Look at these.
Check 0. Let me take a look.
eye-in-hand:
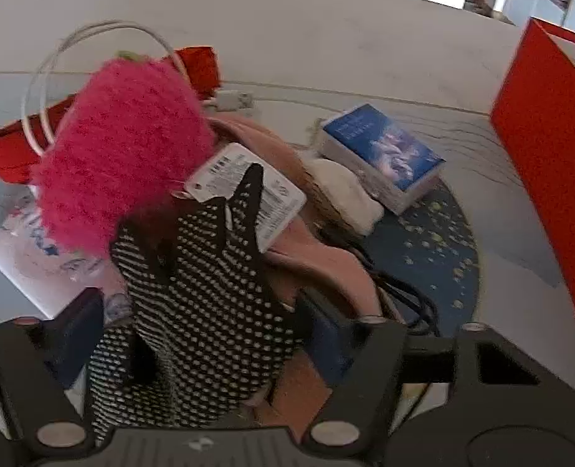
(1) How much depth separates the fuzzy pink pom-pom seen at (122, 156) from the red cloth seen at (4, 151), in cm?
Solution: 4.7
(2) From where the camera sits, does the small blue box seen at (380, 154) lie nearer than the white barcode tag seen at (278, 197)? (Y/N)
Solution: N.
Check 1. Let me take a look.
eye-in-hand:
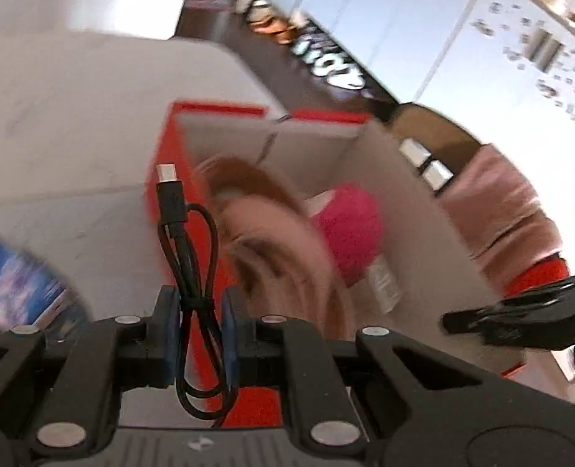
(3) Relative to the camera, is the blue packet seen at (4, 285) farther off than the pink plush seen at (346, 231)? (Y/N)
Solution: N.
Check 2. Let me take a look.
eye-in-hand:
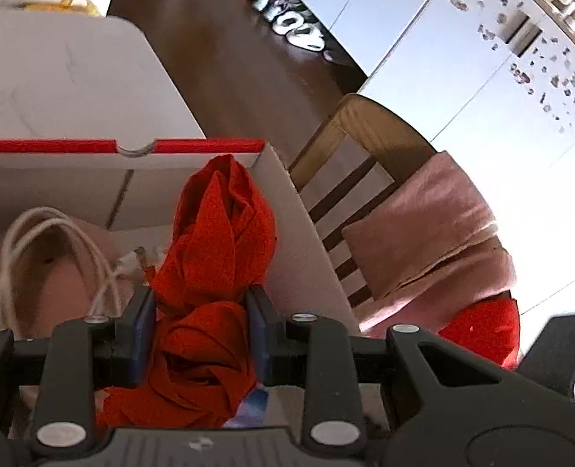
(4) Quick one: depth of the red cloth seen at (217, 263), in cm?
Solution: 14.3
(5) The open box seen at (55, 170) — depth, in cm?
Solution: 27.5
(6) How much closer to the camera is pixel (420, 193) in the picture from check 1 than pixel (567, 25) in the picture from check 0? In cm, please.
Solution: 174.6
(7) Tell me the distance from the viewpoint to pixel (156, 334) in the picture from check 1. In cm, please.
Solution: 10.0
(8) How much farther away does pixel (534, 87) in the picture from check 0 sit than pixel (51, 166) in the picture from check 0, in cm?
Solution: 14.8
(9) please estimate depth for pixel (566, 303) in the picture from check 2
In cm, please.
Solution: 161.5
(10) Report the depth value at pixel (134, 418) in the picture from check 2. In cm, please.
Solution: 12.8
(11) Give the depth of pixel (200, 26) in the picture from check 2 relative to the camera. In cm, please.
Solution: 199.6
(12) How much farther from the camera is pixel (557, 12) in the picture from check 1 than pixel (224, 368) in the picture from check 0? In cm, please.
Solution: 146.7
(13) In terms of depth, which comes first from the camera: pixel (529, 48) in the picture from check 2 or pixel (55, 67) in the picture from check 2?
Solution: pixel (55, 67) in the picture from check 2
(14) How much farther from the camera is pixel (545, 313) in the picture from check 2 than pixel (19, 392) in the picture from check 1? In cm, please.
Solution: 162.1
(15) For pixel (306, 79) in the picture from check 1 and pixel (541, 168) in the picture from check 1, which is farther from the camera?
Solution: pixel (306, 79) in the picture from check 1
